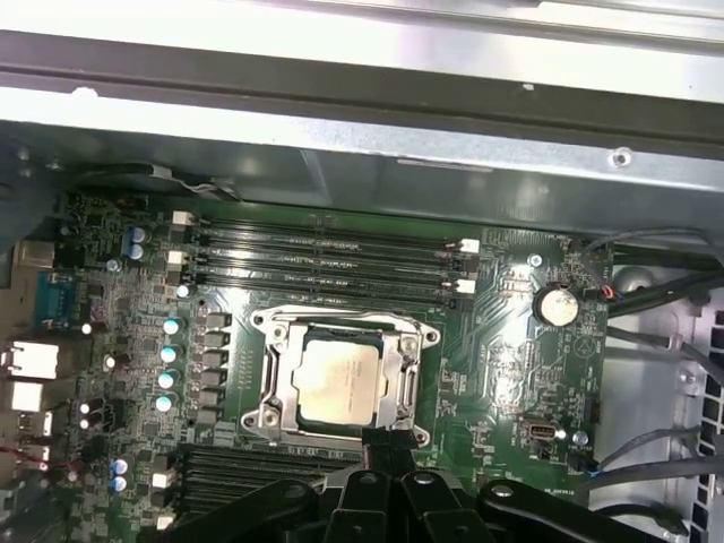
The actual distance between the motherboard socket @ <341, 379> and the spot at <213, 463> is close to 86 millimetres.
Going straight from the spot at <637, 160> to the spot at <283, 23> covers 243 millimetres.
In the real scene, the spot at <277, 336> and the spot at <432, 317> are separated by 86 millimetres, point to point.
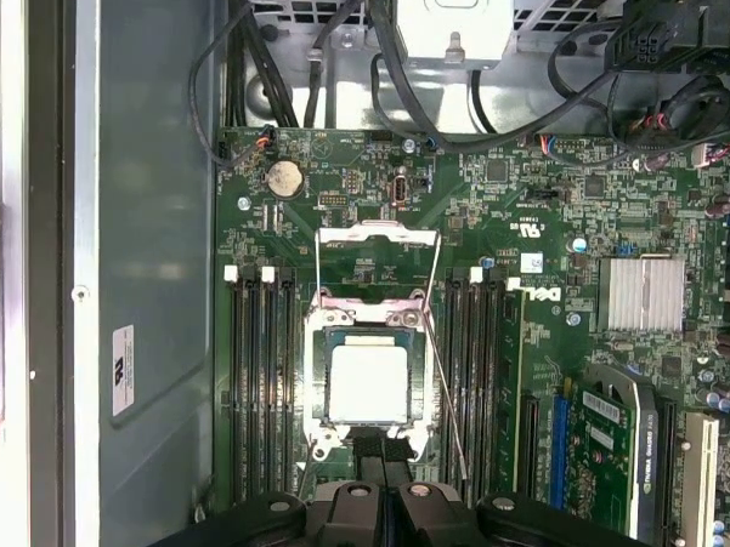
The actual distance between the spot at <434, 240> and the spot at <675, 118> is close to 164 millimetres.
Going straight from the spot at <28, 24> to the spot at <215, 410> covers 217 millimetres.
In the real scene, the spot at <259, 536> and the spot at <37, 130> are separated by 120 millimetres, point to point.
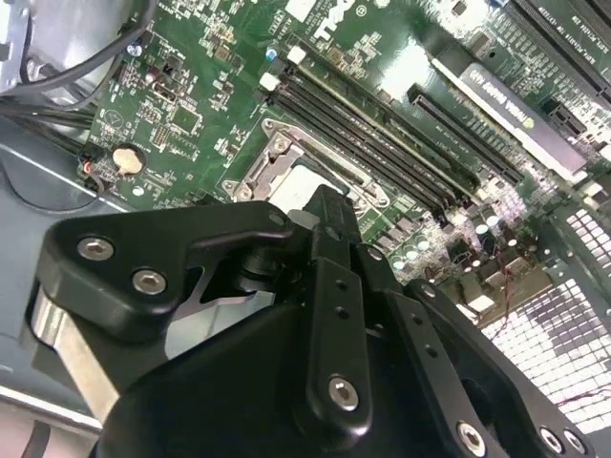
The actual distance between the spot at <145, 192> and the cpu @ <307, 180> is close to 126 millimetres.
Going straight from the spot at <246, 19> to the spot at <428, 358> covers 199 millimetres.
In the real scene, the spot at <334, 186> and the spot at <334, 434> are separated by 209 millimetres, point to point.
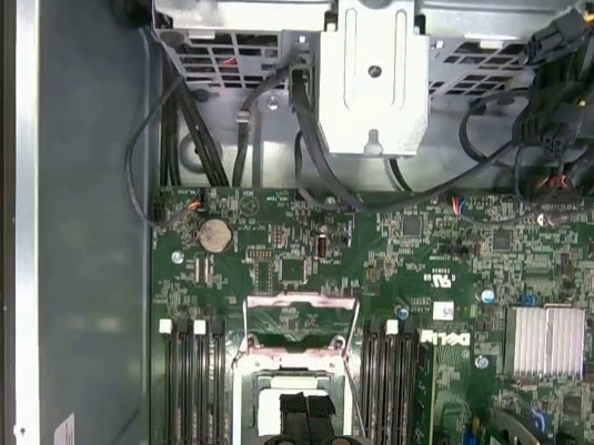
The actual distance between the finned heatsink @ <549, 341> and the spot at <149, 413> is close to 261 millimetres.
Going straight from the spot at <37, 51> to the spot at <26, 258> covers 60 millimetres.
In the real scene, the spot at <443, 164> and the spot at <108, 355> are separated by 235 millimetres, point to point.
